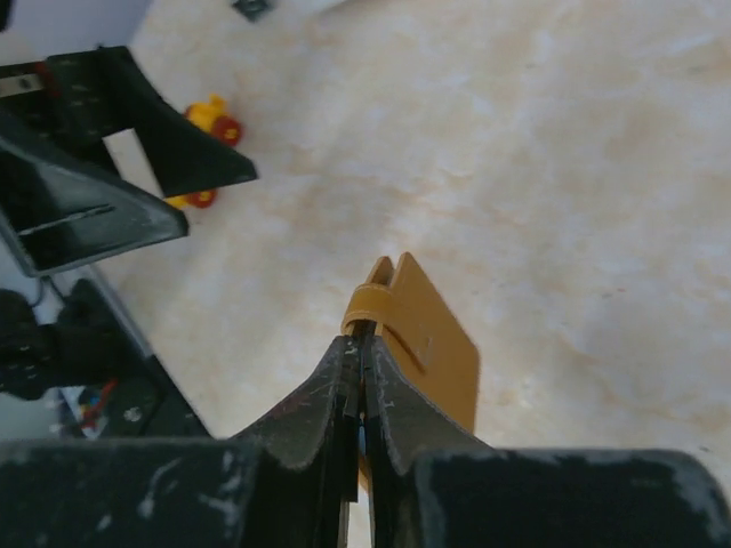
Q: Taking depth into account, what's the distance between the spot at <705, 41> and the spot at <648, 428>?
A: 23.2 centimetres
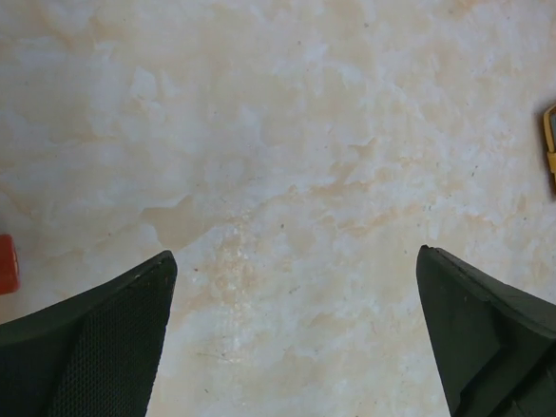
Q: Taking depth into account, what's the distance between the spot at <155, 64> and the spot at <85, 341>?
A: 18.4 centimetres
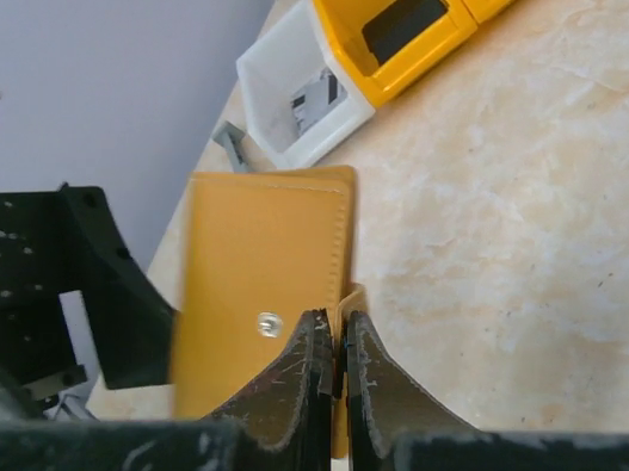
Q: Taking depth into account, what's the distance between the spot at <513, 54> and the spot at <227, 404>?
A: 46.0 centimetres
